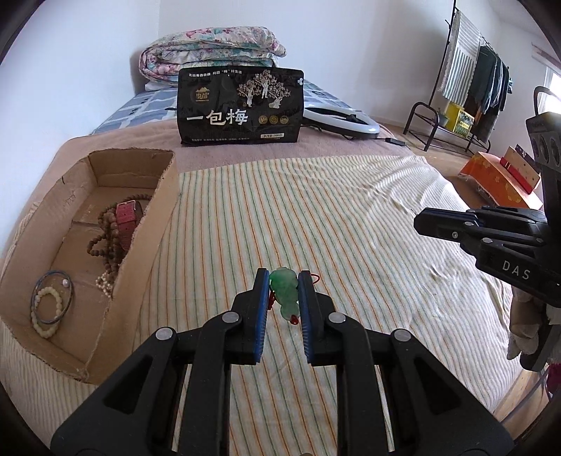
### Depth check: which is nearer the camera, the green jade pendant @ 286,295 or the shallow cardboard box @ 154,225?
green jade pendant

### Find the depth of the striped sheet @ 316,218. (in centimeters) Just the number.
26.4

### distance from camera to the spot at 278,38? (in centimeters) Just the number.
112.2

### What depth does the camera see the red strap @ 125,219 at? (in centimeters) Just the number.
15.2

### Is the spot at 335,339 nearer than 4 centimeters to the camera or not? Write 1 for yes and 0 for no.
0

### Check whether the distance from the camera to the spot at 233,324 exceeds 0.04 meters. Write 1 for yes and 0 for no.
1

